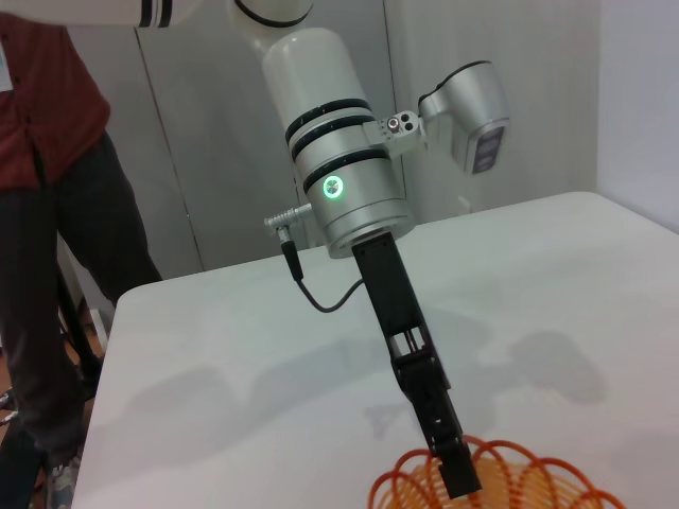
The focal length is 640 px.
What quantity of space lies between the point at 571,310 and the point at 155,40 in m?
1.31

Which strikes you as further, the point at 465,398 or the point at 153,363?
the point at 153,363

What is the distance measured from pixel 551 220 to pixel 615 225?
0.233 feet

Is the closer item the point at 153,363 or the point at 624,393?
the point at 624,393

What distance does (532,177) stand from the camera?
115.7 cm

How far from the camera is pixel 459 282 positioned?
2.143 feet

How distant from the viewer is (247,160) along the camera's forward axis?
67.95 inches

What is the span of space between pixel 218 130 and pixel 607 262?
4.038 feet

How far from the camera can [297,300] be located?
0.66 m

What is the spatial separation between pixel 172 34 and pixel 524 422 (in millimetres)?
1391

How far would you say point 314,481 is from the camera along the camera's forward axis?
426 mm

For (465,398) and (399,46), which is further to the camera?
(399,46)

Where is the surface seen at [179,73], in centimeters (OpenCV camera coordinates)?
(-41.3, -45.4, 160.2)

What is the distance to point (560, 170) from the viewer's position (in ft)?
3.48

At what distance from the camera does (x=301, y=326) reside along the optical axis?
61.0 centimetres

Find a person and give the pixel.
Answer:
[42,212]

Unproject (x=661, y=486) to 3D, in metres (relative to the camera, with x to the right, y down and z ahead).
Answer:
(0.191, 0.139, 0.392)

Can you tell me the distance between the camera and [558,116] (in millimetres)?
1026
